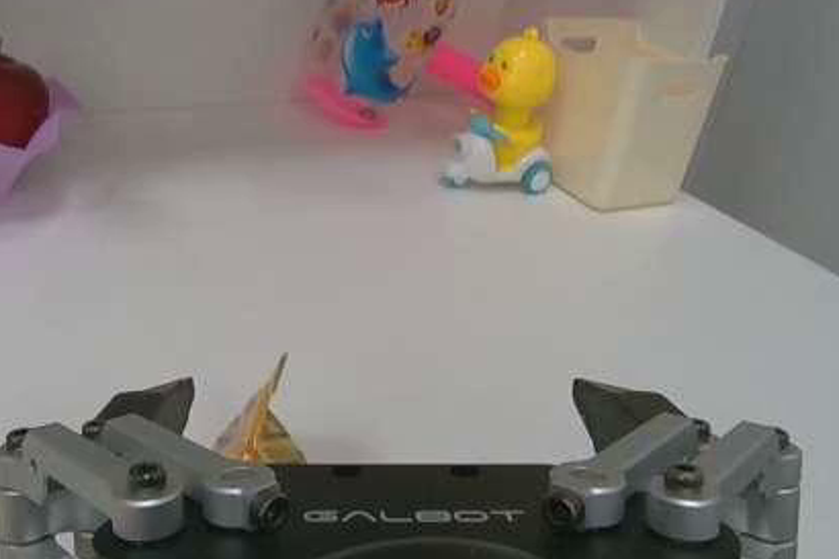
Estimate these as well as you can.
> What's the beige box's width?
(a) 11.6 centimeters
(b) 1.2 centimeters
(c) 5.4 centimeters
(d) 2.5 centimeters
a
> Find the distance between the duck toy at (x=500, y=152) and the beige box at (x=627, y=113).
(a) 3.6 centimeters
(b) 9.7 centimeters
(c) 2.2 centimeters
(d) 5.9 centimeters
b
> Give me the depth of the duck toy at (x=500, y=152).
(a) 134.6 centimeters
(b) 61.7 centimeters
(c) 293.5 centimeters
(d) 28.3 centimeters
b
